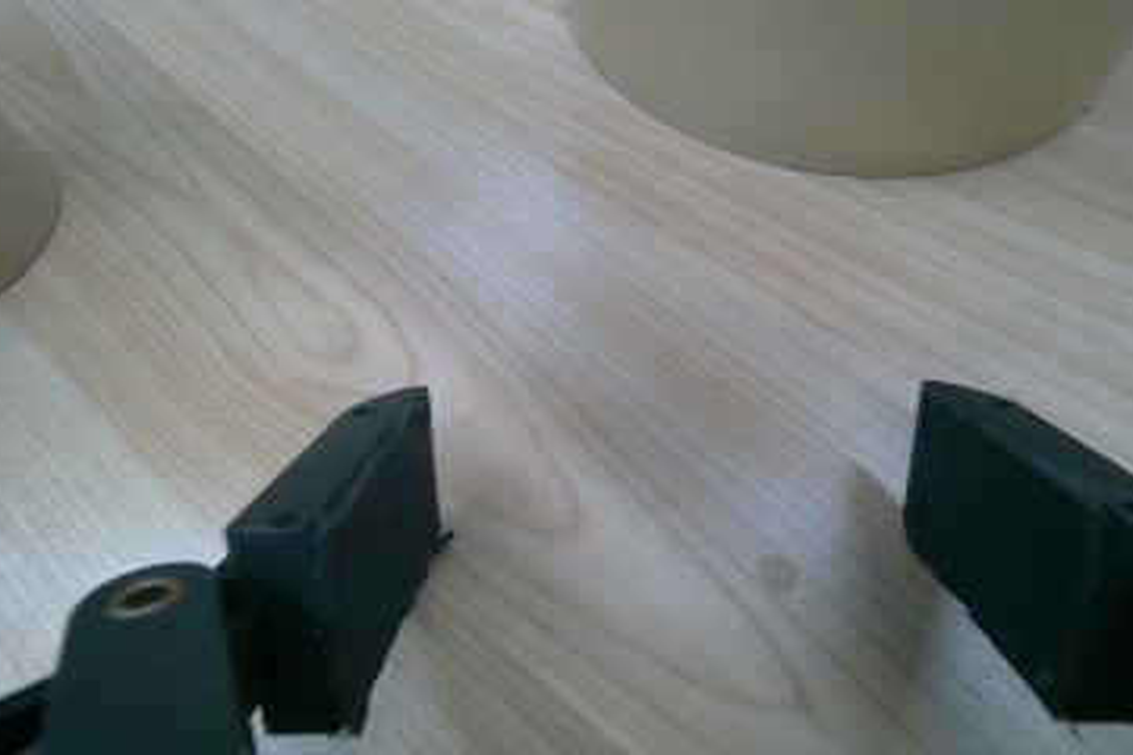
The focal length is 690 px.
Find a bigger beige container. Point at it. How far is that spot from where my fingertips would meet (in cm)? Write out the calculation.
Where the fingertips would meet: pixel (669, 416), depth ≈ 11.2 cm
Bigger beige container: pixel (860, 86), depth ≈ 12.3 cm
Forward = object depth − fingertip depth = 12.3 − 11.2 = 1.1 cm
Right of the fingertips ≈ 3.5 cm
Down from the fingertips ≈ -5.9 cm
Total distance = √(forward² + right² + down²) = √(1.1² + 3.5² + (-5.9)²) = 6.9 cm
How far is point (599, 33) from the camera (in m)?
0.15
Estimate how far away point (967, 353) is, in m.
0.12
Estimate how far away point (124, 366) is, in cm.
11.8
